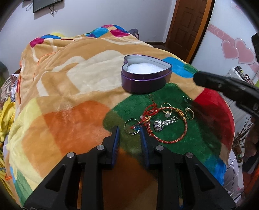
### How far from the camera would you say the heart-shaped purple tin at pixel x=146, y=77 is? Roughly is fine. Reply in plain English.
Depth: 14cm.

### Which is at a greater distance from the camera, the plush patchwork blanket at pixel x=64, y=90 or the surface at x=154, y=37? Reply in plain English.
The surface at x=154, y=37 is further.

### hey which is further back, the surface at x=118, y=24 or the surface at x=60, y=126
Reply in plain English.
Probably the surface at x=118, y=24.

### Check whether the distance from the camera to the surface at x=62, y=127 exceeds 20cm.
No.

### Distance to the surface at x=169, y=53 exceeds distance to the surface at x=123, y=117 by how much? Roughly is fine. Reply in plain English.
About 15cm further away.

